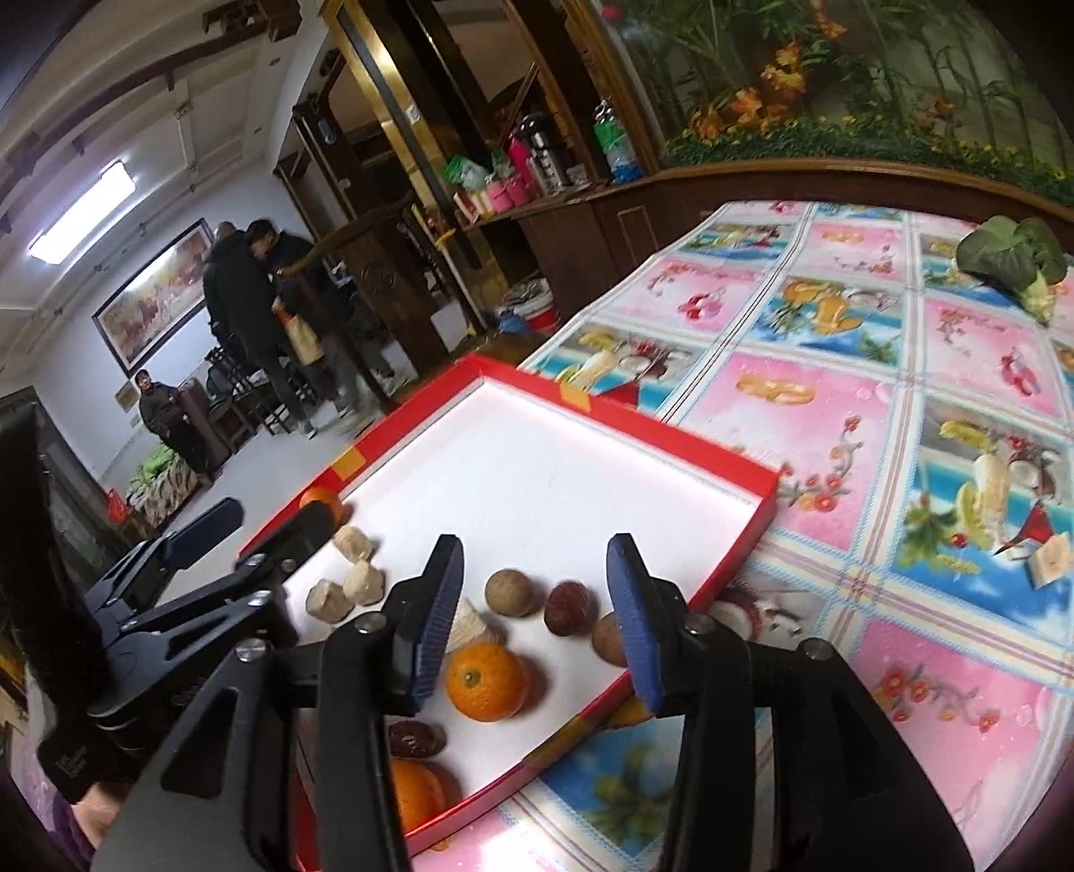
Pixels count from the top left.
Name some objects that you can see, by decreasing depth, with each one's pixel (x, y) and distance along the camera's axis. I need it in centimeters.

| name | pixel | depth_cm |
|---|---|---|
| pink thermos | [519, 154] | 154.2 |
| silver thermos | [550, 158] | 143.9 |
| wooden chair | [336, 241] | 92.2 |
| red white box | [533, 475] | 24.0 |
| beige candy cube | [353, 544] | 22.6 |
| beige candy cube | [364, 584] | 20.1 |
| beige candy cube | [327, 601] | 19.7 |
| brown round nut | [509, 593] | 16.1 |
| beige candy cube | [468, 626] | 15.2 |
| brown round nut | [570, 606] | 15.1 |
| brown round nut | [606, 635] | 13.4 |
| brown round nut | [407, 738] | 13.0 |
| orange fruit | [484, 681] | 12.8 |

